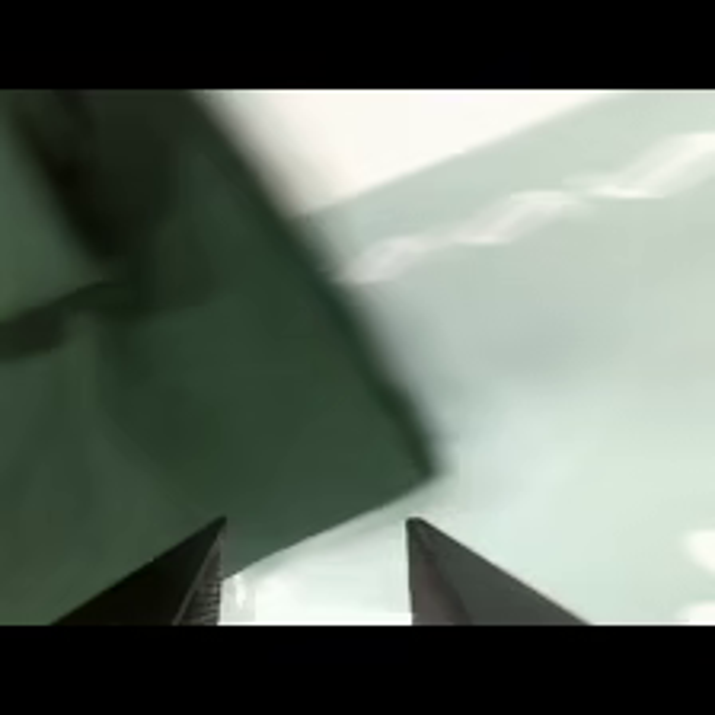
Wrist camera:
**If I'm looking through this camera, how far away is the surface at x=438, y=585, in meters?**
0.164 m.

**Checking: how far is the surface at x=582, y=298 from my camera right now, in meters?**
0.179 m.

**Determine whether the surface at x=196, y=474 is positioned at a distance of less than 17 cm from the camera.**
No.

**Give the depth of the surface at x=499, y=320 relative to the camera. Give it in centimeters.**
19.4 cm.

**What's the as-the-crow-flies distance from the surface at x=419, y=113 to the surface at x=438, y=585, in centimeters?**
11.7 cm.

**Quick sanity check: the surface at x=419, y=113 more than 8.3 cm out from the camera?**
Yes.

